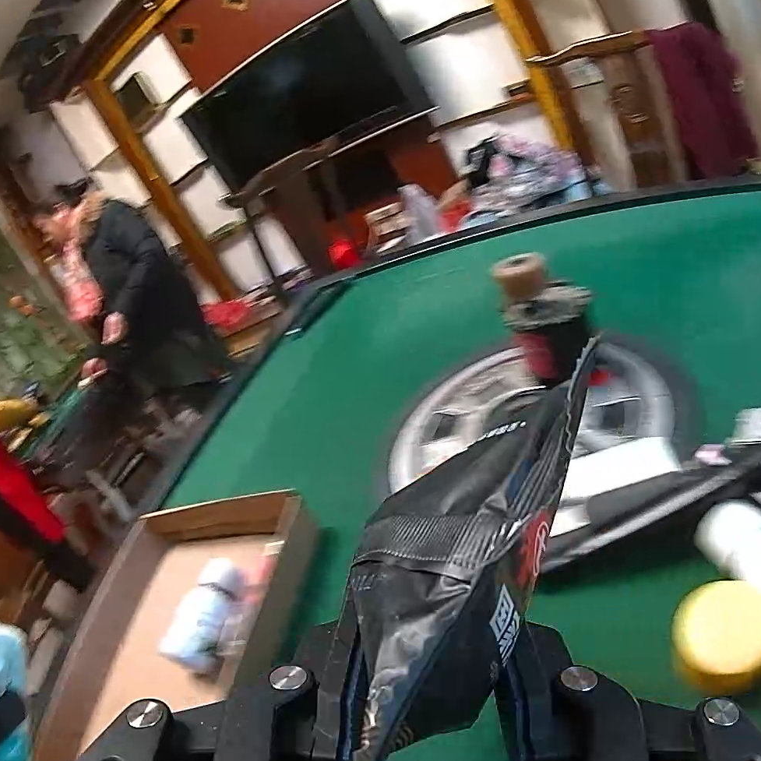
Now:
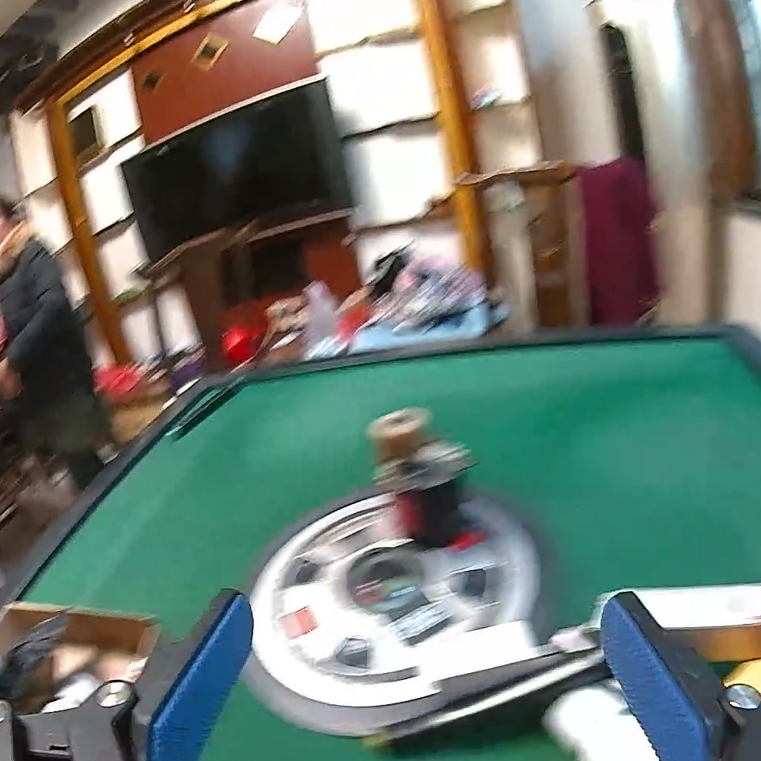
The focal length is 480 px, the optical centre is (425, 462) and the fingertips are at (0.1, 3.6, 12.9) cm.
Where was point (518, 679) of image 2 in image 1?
[665, 496]
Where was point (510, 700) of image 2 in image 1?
[659, 519]
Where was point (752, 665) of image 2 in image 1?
out of view
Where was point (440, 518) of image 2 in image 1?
[571, 360]
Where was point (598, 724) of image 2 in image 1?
[749, 540]
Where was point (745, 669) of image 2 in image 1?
out of view
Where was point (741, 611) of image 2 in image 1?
out of view
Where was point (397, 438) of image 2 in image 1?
[518, 278]
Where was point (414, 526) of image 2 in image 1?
[547, 370]
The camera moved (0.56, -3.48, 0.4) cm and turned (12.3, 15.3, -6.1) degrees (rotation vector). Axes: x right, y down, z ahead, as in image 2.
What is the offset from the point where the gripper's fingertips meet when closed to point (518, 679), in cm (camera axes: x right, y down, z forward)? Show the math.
Match in image 1: (665, 496)
Lens distortion: too large to triangulate
Depth by eye ≈ 20.3 cm
Right of the camera ≈ 4.3 cm
Down from the camera ≈ 10.0 cm
Offset = (right, down, depth) - fingertips = (4.3, 10.0, 20.3) - (0.1, 3.6, 12.9) = (4.2, 6.4, 7.4) cm
Between the fingers? no
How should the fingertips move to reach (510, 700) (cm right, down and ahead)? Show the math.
Match in image 1: (659, 519)
Lens distortion: too large to triangulate
Depth by eye ≈ 19.8 cm
Right of the camera ≈ 3.9 cm
Down from the camera ≈ 10.9 cm
Offset = (right, down, depth) - fingertips = (3.9, 10.9, 19.8) - (0.1, 3.6, 12.9) = (3.8, 7.3, 6.9) cm
Between the fingers? no
